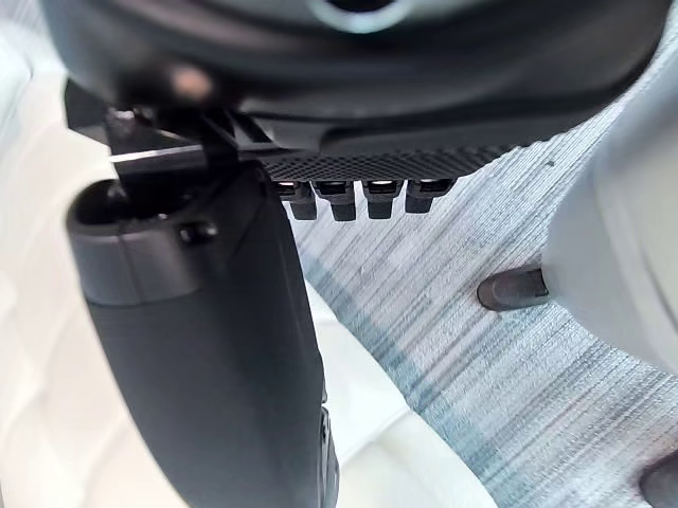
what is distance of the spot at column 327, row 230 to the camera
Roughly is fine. It's roughly 28 inches from the lens.
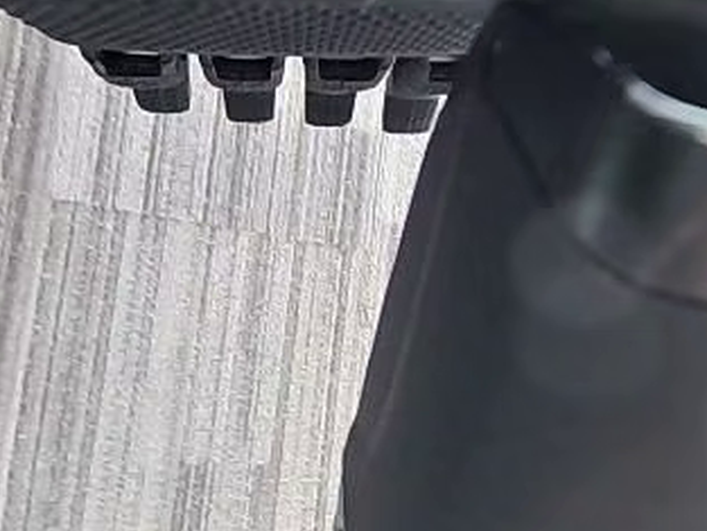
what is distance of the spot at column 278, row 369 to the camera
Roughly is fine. It's roughly 25 inches from the lens.
